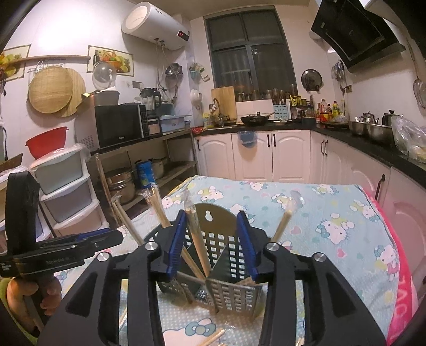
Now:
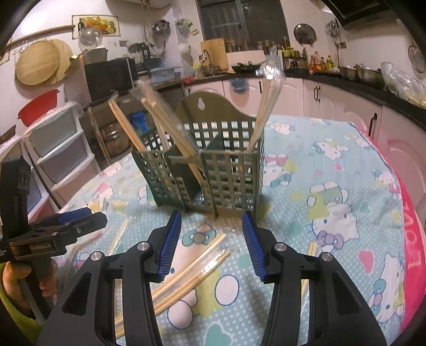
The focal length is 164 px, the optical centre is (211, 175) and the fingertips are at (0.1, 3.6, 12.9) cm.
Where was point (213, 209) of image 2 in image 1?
[214, 308]
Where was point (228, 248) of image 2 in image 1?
[225, 341]
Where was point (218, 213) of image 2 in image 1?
[219, 309]
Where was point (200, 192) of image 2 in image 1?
[201, 288]
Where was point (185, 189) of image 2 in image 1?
[188, 287]
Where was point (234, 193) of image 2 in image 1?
[234, 295]
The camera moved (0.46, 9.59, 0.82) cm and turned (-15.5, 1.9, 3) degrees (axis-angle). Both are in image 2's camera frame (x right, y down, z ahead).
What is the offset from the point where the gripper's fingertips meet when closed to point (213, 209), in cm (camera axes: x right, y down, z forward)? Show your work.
Same point in image 1: (214, 308)
Lens distortion: too large to triangulate
Depth by eye ~ 22.2 cm
Right of the camera = (x - centre x) * depth / focal length = (213 - 211) * 22.2 / 164 = 0.3 cm
Down from the camera = (y - centre y) * depth / focal length = (209 - 175) * 22.2 / 164 = 4.6 cm
Offset = (right, down, depth) - fingertips = (0.3, 4.6, 22.2) - (0.1, 3.6, 12.9) = (0.2, 1.0, 9.3) cm
Between the fingers? no
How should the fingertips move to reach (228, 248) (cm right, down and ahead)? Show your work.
Same point in image 1: (225, 341)
Lens distortion: too large to triangulate
Depth by eye ~ 18.6 cm
Right of the camera ~ 2.0 cm
Down from the camera ~ 8.9 cm
Offset = (right, down, depth) - fingertips = (2.0, 8.9, 18.6) - (0.1, 3.6, 12.9) = (1.9, 5.3, 5.7) cm
Between the fingers? no
